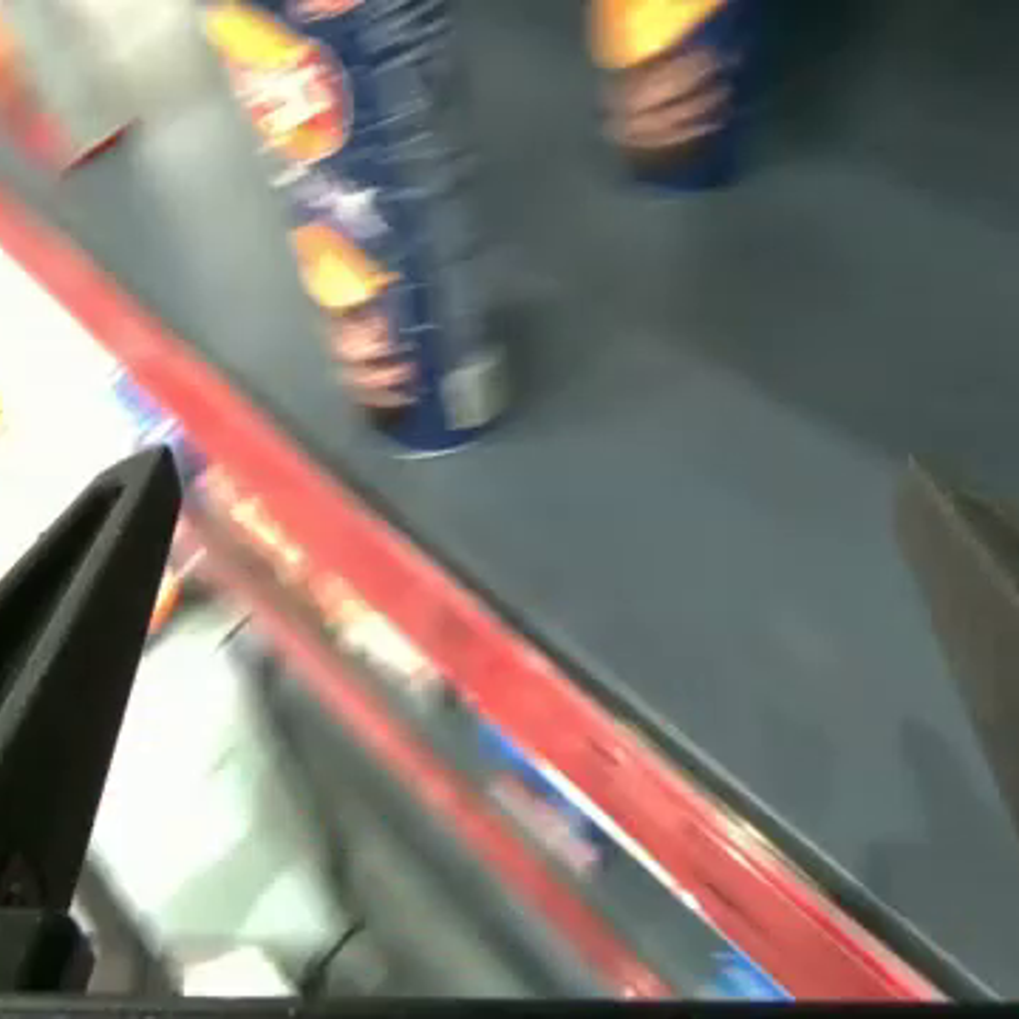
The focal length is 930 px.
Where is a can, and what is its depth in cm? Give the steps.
Pixel: (669, 114)
Edge pixels: (607, 94), (745, 94)
Size in the image = 745 - 607 = 138 px
Actual size ≈ 6.1 cm
Distance = focal length · actual size / size in the image = 930 · 6.1 / 138 = 41.1 cm
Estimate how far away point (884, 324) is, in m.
0.369
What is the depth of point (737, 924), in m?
0.289
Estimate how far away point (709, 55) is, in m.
0.387
